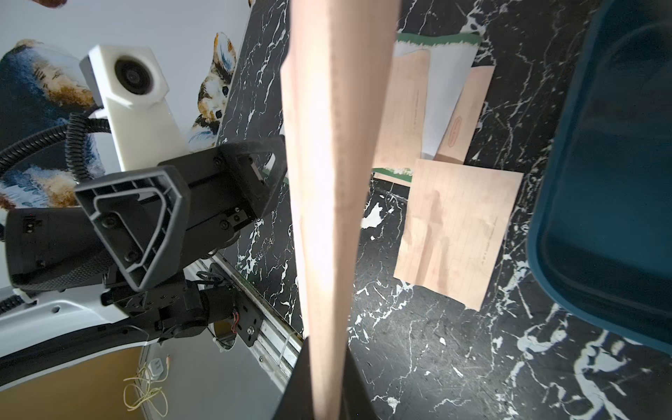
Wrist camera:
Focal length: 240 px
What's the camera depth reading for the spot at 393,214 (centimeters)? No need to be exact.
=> About 32 cm
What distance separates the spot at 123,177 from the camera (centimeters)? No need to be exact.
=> About 11 cm
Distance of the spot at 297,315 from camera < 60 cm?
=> Yes
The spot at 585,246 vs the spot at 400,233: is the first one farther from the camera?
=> No
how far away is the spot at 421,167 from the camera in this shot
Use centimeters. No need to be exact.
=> About 29 cm
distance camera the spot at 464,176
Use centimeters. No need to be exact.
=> About 26 cm
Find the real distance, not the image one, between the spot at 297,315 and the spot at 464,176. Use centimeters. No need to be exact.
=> About 32 cm
